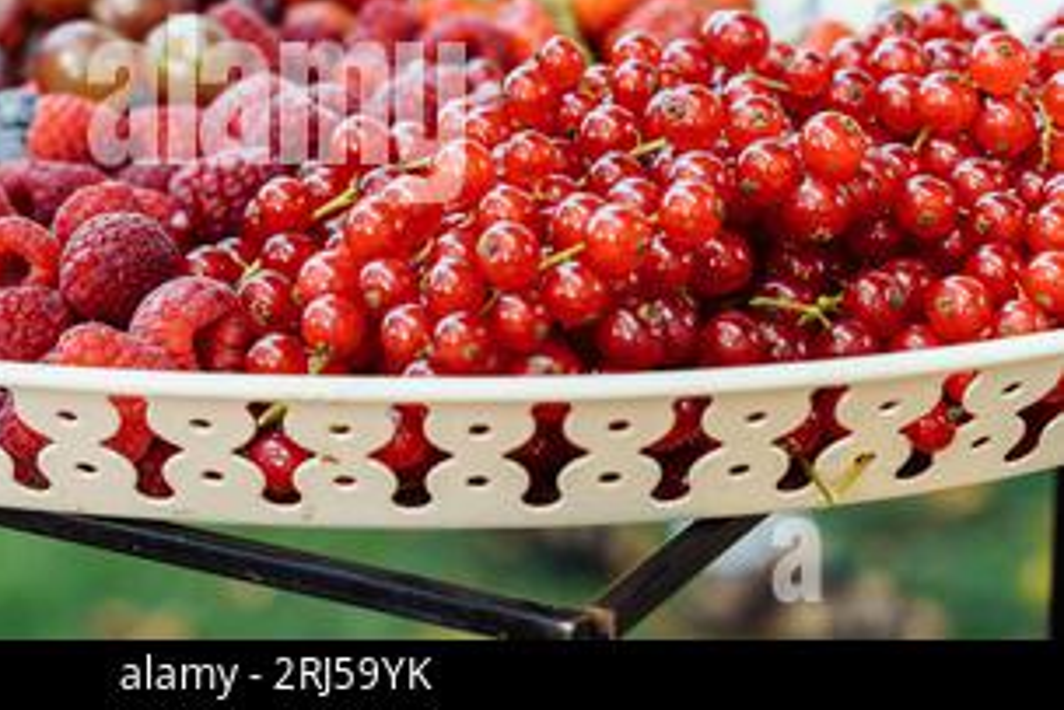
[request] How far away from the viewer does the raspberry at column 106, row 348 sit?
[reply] ~21.7 inches
